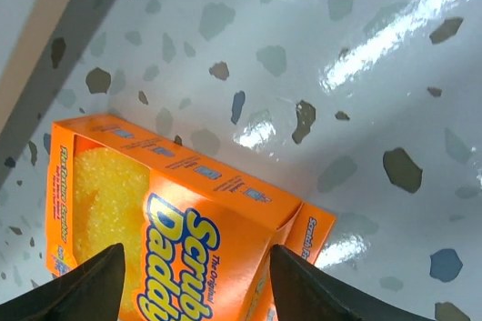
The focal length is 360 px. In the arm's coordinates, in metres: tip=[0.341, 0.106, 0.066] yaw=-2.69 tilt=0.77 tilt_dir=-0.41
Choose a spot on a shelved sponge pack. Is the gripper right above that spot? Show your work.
Shelved sponge pack: at (197, 224)
Going straight down, the gripper lands at: (213, 243)
Error right in the picture: about -0.008 m
Error up in the picture: about 0.008 m
Picture right, in the arm's axes = (cos(yaw), sin(yaw)) = (cos(-2.69), sin(-2.69)) = (-0.900, -0.436)
Picture up, in the arm's axes = (-sin(yaw), cos(yaw)) = (0.436, -0.900)
Move = error right * picture right + error up * picture up = -0.008 * (-0.900, -0.436) + 0.008 * (0.436, -0.900) = (0.011, -0.004) m
Target = tip + move = (0.341, 0.106) + (0.011, -0.004) = (0.352, 0.102) m
Length of the move = sqrt(0.011^2 + (-0.004)^2) = 0.012 m
Lined up (within 0.02 m)? 0.012 < 0.02, so yes
